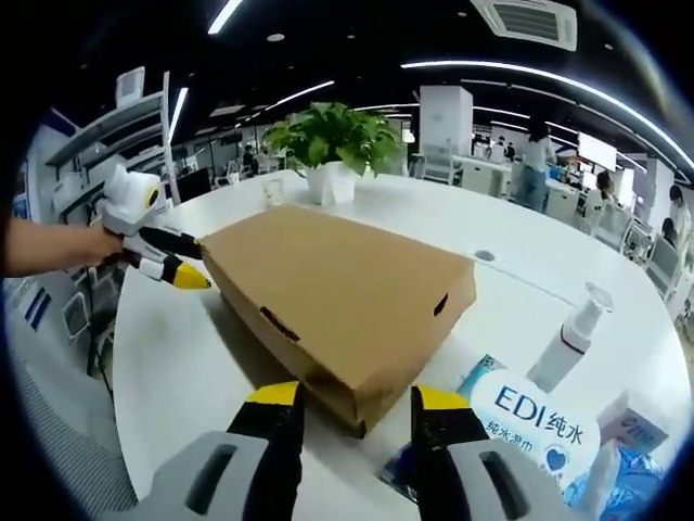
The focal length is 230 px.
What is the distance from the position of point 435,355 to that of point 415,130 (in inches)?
228.90

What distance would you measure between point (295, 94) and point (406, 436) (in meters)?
6.366

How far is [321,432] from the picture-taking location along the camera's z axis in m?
0.151

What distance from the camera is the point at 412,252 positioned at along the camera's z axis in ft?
0.582

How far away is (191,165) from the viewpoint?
14.315 ft

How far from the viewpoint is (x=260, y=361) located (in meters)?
0.207

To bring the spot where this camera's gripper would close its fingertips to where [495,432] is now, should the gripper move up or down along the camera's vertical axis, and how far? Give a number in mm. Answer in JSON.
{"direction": "down", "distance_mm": 27}

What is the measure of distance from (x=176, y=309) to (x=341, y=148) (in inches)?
19.27

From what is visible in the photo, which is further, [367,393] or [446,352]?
[446,352]

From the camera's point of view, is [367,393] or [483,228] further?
[483,228]

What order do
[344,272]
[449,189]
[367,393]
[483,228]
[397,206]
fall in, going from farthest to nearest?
[449,189], [397,206], [483,228], [344,272], [367,393]

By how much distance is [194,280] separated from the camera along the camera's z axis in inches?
8.66

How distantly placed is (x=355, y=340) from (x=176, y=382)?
22.4cm

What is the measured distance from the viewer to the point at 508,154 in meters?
3.969

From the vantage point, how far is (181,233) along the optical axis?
25.1 centimetres

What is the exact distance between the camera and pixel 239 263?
0.594 feet

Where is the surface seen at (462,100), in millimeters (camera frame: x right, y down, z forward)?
(2226, -3856, 3418)

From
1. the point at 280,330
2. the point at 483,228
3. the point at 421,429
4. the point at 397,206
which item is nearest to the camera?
the point at 421,429

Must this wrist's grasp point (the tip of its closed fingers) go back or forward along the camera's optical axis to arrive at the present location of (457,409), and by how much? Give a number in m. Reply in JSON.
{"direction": "back", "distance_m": 0.048}

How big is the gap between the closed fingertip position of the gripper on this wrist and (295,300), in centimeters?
6.6

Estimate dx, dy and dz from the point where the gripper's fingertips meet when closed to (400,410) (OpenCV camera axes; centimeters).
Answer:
(2.3, 5.2, 3.7)

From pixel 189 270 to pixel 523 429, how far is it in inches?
13.08

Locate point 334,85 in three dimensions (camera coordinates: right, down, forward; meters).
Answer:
(-0.550, -4.428, 3.797)

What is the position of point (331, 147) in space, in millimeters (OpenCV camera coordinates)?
(-68, -328, 496)

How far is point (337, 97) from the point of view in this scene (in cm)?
422.7

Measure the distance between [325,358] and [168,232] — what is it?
0.297 meters

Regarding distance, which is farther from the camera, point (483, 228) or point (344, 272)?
point (483, 228)
